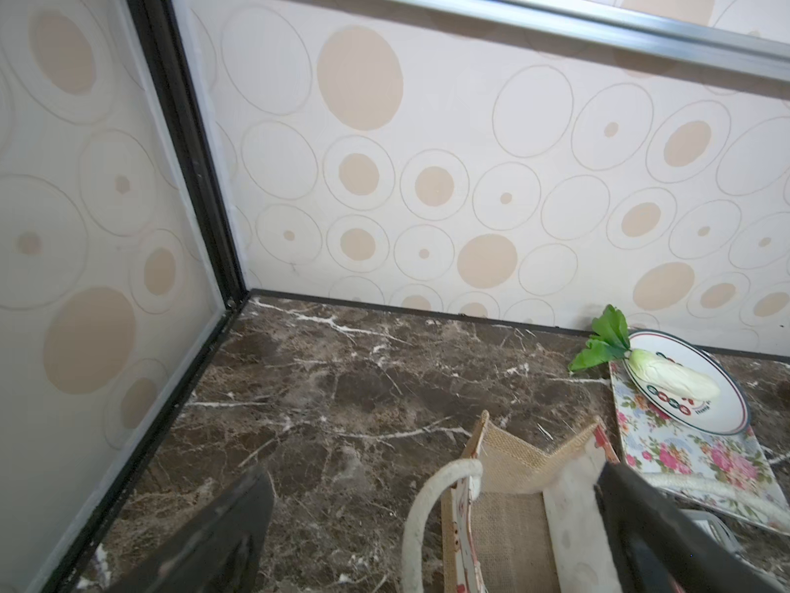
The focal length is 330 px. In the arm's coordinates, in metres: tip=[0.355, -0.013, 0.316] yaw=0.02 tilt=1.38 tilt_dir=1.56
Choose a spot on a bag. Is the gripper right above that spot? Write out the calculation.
Bag: at (508, 513)
Spot straight below the gripper: (400, 581)
Offset right in the picture ≈ 0.134 m
Offset up in the picture ≈ 0.108 m
Picture right, in the arm's axes = (cos(yaw), sin(yaw)) = (cos(0.02), sin(0.02)) = (1.000, 0.020)
Picture up, in the arm's axes = (-sin(yaw), cos(yaw)) = (-0.020, 1.000)
Move = offset right × picture right + offset up × picture up = 0.134 × (1.000, 0.020) + 0.108 × (-0.020, 1.000) = (0.132, 0.111) m
New position = tip + move = (0.355, -0.013) + (0.132, 0.111) = (0.487, 0.098) m
Distance to move = √(0.132² + 0.111²) = 0.172 m
Lined up (within 0.02 m)? 0.172 ≥ 0.02, so no
